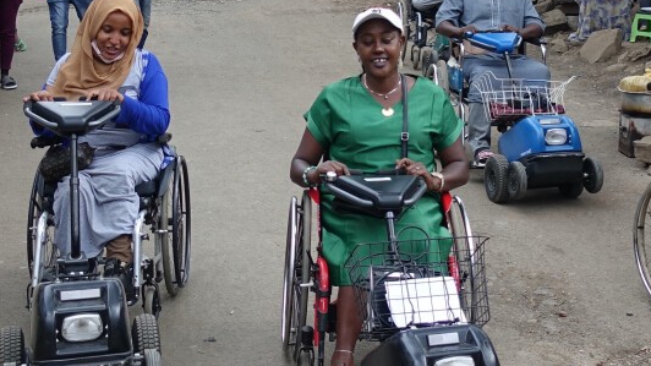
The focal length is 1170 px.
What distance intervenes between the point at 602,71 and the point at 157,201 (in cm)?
825

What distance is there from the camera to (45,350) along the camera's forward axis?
14.3ft

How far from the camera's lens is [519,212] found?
7.66 meters

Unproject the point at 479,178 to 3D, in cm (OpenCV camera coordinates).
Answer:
(112, -4, 852)

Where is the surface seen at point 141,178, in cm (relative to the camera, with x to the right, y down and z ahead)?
(-79, -2, 516)

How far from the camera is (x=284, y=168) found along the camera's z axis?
8578 mm

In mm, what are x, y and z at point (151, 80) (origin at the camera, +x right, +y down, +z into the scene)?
(-770, -458, 5317)

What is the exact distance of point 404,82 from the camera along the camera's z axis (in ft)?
15.7

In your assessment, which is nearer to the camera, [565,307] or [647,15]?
[565,307]

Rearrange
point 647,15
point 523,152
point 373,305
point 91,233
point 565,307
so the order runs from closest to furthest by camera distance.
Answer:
1. point 373,305
2. point 91,233
3. point 565,307
4. point 523,152
5. point 647,15

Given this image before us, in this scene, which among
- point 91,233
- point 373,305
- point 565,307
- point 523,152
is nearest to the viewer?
point 373,305

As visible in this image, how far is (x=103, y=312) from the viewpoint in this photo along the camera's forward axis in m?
4.40

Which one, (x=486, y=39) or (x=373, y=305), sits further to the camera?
(x=486, y=39)

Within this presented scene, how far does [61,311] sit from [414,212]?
4.45ft

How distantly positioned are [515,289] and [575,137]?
183 cm

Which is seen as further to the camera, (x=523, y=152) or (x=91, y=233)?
(x=523, y=152)

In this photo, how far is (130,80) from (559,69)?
8.48 m

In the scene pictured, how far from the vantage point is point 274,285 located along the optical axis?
6181 mm

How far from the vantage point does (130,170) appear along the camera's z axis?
16.7ft

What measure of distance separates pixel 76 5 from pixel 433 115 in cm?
600

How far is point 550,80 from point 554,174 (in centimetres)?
96

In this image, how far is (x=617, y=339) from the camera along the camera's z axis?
18.0 ft

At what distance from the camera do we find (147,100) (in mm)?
5276
